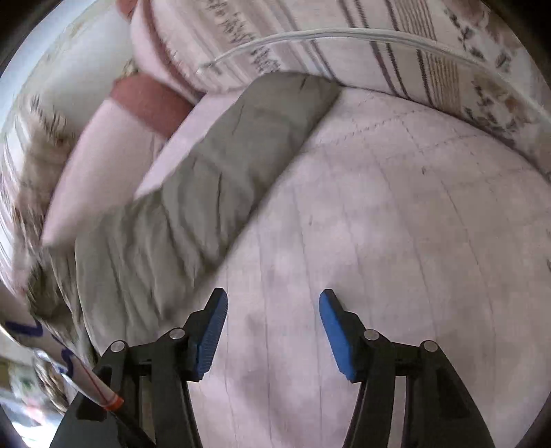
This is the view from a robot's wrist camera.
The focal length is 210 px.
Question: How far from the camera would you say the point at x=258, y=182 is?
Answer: 15.9 cm

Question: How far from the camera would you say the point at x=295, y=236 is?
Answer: 13.3 cm

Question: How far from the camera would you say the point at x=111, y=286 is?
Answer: 16.2 cm

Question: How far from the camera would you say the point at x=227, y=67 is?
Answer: 24.4 cm

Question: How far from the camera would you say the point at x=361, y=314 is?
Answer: 9.5 cm

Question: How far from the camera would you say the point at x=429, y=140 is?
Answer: 9.6 cm

